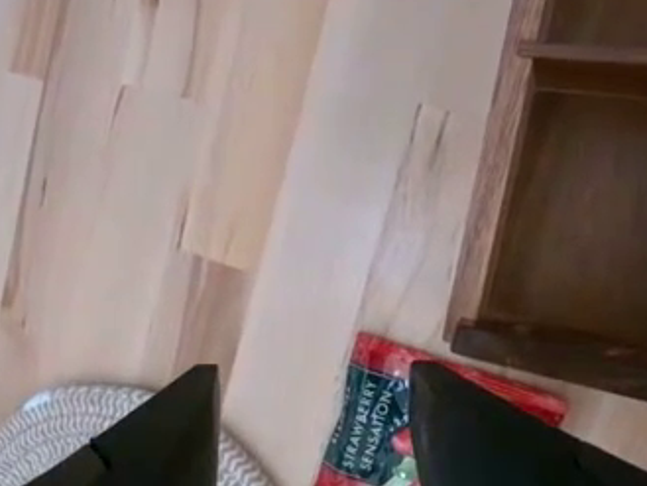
For the red sachet @ (x=384, y=453) to have a larger x coordinate than the round woven disc @ (x=63, y=431), which way must the x-axis increase across the image: right or left?
Answer:
Right
Because of the round woven disc @ (x=63, y=431), which side of the frame is the safe lane, left or right?
Answer:
Right
